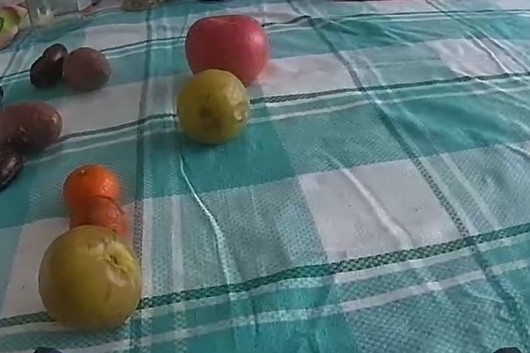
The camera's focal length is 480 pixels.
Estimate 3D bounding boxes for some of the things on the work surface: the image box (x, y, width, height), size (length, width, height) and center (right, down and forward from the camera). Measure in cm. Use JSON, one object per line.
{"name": "yellow-green round fruit", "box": [38, 225, 103, 105], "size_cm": [4.5, 3.4, 4.5], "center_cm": [-7.7, 5.2, 20.3]}

